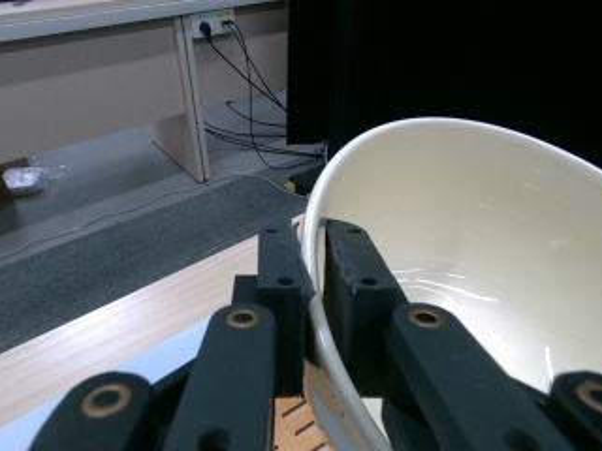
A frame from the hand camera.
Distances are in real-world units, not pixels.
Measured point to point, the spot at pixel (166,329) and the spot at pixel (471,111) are 108.9 centimeters apart.
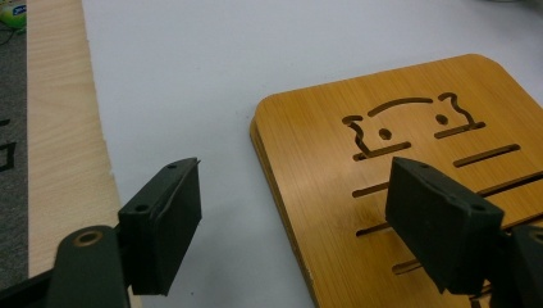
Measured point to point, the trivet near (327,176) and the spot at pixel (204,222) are 5.6 centimeters apart.
